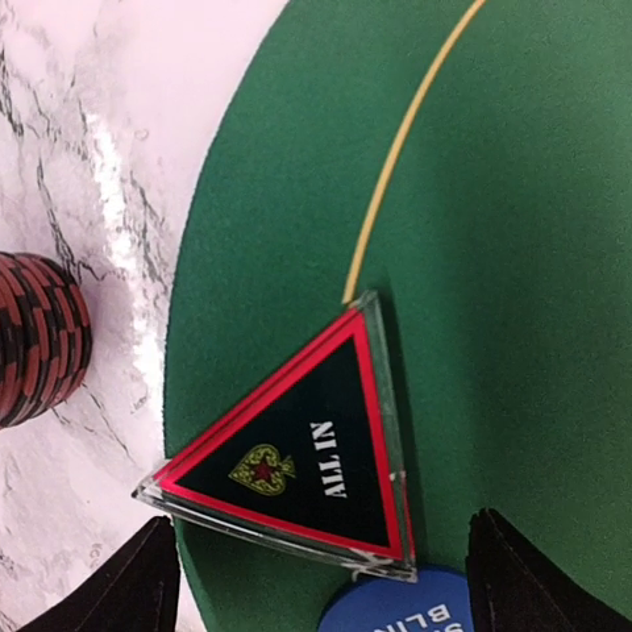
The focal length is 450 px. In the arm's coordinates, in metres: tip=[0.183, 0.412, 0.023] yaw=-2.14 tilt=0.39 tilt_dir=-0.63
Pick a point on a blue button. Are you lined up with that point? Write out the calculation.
Blue button: pixel (396, 606)
Spot straight below the gripper: (324, 534)
Error right in the image ≈ 0.020 m
Error up in the image ≈ -0.025 m
Image right, in the arm's axes = (cos(yaw), sin(yaw)) = (cos(-2.14), sin(-2.14)) = (-0.539, -0.842)
Image up, in the arm's axes = (-sin(yaw), cos(yaw)) = (0.842, -0.539)
Move = error right × image right + error up × image up = 0.020 × (-0.539, -0.842) + (-0.025) × (0.842, -0.539) = (-0.032, -0.003) m
Target = tip + move = (0.183, 0.412) + (-0.032, -0.003) = (0.151, 0.409) m
Length of the move = √((-0.032)² + (-0.003)²) = 0.032 m
Lined up (within 0.02 m)? 0.032 ≥ 0.02, so no
